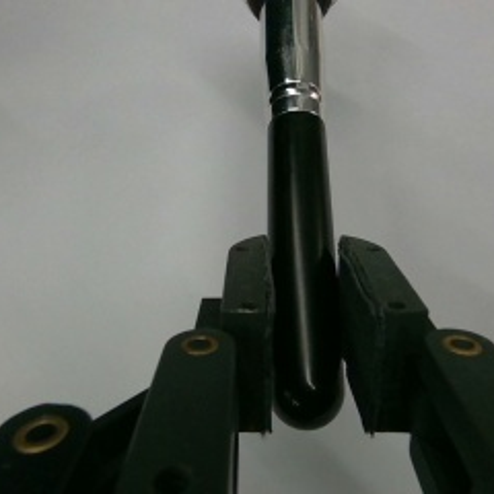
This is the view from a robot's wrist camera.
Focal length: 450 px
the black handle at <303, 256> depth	9.1 cm.
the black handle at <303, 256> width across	1.3 cm.
